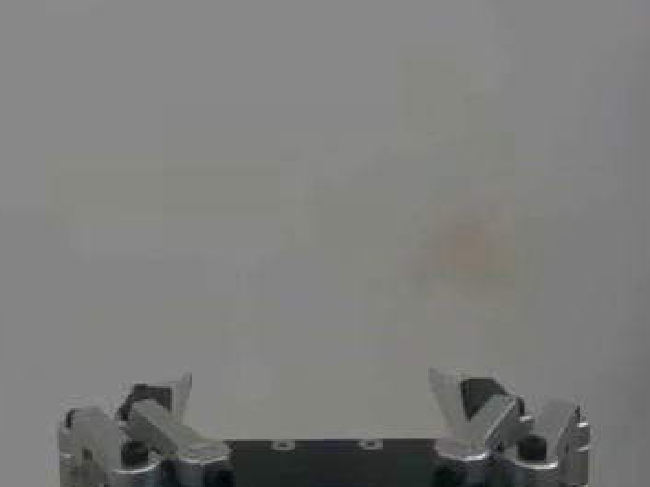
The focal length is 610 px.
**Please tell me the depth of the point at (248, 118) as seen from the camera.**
43.0 cm.

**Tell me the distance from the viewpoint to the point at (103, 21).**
41.3 cm.

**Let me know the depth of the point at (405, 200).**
45.0 cm.

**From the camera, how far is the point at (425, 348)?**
45.4 cm.

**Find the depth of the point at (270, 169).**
43.3 cm.

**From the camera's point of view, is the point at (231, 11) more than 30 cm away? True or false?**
True.

